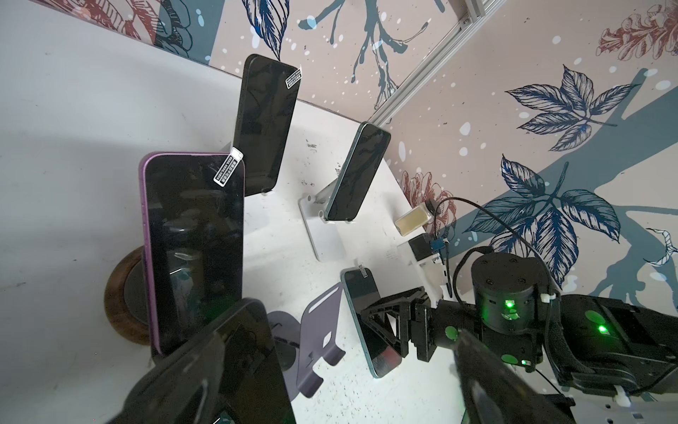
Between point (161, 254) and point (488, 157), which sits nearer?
point (161, 254)

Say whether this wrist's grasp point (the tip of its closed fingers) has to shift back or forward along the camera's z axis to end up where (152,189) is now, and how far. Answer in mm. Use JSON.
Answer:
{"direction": "forward", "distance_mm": 54}

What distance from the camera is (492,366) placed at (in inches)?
2.92

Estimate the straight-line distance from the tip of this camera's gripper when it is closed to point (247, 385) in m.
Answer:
0.082

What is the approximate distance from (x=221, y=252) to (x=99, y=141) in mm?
199

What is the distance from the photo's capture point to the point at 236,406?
0.132m

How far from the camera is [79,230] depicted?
21.0 centimetres

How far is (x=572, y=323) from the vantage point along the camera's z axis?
0.250m

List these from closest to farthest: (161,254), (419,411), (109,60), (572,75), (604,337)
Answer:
(161,254)
(604,337)
(109,60)
(419,411)
(572,75)

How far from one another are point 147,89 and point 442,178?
2.388 ft

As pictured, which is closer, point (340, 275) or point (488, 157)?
point (340, 275)

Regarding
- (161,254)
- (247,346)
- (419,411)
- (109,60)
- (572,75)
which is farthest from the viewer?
(572,75)

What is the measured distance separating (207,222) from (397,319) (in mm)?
258

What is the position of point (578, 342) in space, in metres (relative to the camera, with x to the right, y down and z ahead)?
(0.242, 0.127, 0.238)

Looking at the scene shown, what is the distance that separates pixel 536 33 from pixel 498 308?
680 mm

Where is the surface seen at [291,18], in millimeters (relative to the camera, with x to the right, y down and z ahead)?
(-95, -362, 487)

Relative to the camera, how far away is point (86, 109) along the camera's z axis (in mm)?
265

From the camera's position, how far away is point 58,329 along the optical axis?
0.575 feet

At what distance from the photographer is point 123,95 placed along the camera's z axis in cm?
30.2

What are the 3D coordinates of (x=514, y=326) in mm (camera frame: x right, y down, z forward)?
(181, 115, 243)

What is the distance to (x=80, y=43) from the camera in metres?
0.300

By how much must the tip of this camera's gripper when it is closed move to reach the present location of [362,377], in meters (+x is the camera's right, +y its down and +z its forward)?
(0.035, 0.168, 0.230)

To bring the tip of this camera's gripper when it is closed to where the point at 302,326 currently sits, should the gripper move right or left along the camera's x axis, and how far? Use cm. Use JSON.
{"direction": "left", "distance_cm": 2.8}

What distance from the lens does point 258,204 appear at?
34.9cm

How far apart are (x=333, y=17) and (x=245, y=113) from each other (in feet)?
1.403

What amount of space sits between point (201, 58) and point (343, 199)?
0.389 m
